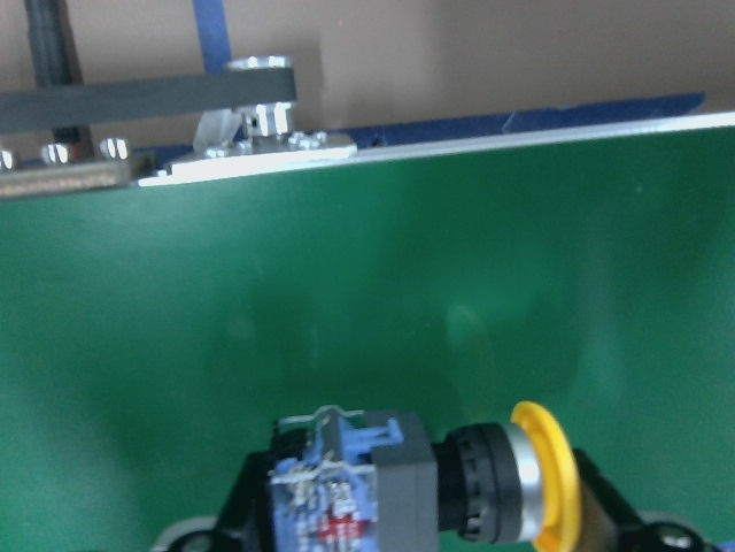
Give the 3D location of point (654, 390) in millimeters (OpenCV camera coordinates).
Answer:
(89, 35, 166)

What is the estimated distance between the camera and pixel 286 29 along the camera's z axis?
18.9 cm

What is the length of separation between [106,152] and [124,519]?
10.8cm

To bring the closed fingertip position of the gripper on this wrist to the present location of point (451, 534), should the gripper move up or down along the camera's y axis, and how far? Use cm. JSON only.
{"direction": "down", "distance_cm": 2.5}

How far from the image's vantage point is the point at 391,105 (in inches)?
7.93

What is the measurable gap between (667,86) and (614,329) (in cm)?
11.6

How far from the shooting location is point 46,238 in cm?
13.3

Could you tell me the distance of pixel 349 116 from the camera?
20.1 cm

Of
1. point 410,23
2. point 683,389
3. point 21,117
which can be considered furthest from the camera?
point 410,23

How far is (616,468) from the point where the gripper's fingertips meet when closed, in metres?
0.070

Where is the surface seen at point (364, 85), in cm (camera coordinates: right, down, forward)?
(-0.2, -7.2, 19.8)

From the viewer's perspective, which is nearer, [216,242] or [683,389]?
[216,242]

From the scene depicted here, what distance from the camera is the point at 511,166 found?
13.9cm

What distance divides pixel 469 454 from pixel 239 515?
56 mm

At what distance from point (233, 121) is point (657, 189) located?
5.30 inches

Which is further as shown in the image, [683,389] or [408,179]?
[683,389]

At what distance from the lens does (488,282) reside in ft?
0.488

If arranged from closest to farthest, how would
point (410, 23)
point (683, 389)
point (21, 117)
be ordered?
1. point (21, 117)
2. point (683, 389)
3. point (410, 23)

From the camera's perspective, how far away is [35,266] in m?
0.135

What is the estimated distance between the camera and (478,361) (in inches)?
6.15

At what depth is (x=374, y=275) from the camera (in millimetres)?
145

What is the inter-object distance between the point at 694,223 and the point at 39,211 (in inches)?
6.81

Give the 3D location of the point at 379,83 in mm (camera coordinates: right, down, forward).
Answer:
(3, -72, 199)

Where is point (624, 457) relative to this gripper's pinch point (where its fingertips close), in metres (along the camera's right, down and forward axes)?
(0.070, 0.001, 0.013)

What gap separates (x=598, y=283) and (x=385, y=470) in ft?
0.267

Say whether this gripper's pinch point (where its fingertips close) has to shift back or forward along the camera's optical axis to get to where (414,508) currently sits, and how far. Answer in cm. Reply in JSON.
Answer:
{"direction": "back", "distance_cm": 3.8}
